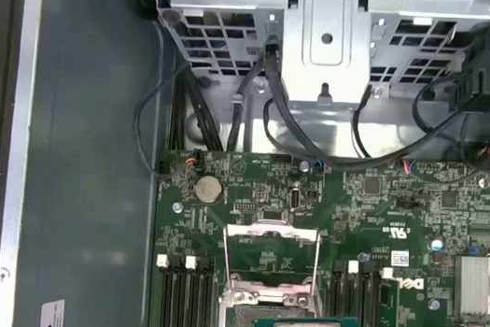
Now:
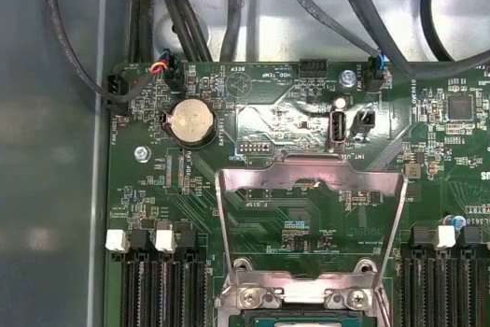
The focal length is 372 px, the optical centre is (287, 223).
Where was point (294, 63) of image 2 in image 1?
[272, 154]
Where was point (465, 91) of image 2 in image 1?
[376, 176]
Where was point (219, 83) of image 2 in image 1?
[226, 165]
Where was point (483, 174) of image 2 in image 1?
[384, 228]
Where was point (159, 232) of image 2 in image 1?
[187, 257]
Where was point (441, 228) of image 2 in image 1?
[350, 261]
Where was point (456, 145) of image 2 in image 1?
[369, 209]
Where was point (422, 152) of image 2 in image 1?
[347, 213]
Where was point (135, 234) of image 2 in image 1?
[173, 258]
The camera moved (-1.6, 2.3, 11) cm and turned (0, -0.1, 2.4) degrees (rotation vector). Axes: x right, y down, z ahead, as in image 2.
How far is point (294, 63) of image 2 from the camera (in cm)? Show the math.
In image 1: (272, 154)
Lens distortion: small
With the camera's turn undone = (272, 154) rotated by (0, 0.1, -2.4) degrees = (270, 155)
Disparity in y = 155 - 63 = 92 px
Pixels from centre = 155 - 223 = -68 px
Depth = (focal length × move down - pixels from centre × move ahead) / disparity = (372 × 2.3 - (-68) × 11) / 92 = (855.6 - (-748)) / 92 = 1603.6 / 92 = 17.4 cm
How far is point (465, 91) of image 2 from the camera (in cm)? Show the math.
In image 1: (376, 176)
Lens distortion: small
With the camera's turn undone = (376, 176) rotated by (0, 0.1, -2.4) degrees = (375, 172)
Disparity in x = 375 - 465 = -90 px
Pixels from centre = 375 - 287 = 88 px
Depth = (focal length × move right - pixels from centre × move ahead) / disparity = (372 × (-1.6) - 88 × 11) / (-90) = (-595.2 - 968) / (-90) = -1563.2 / (-90) = 17.4 cm
